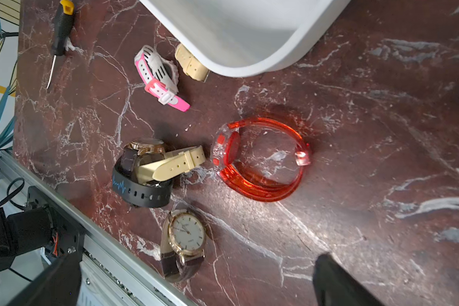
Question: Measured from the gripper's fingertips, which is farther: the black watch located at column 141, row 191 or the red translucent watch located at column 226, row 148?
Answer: The black watch

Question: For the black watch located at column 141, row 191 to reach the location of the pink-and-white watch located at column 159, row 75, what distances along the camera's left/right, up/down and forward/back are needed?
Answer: Right: 14 mm, up: 105 mm and forward: 18 mm

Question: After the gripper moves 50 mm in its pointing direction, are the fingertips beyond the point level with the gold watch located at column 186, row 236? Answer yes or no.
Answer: No

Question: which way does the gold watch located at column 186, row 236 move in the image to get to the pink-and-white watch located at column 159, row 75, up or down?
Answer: Up

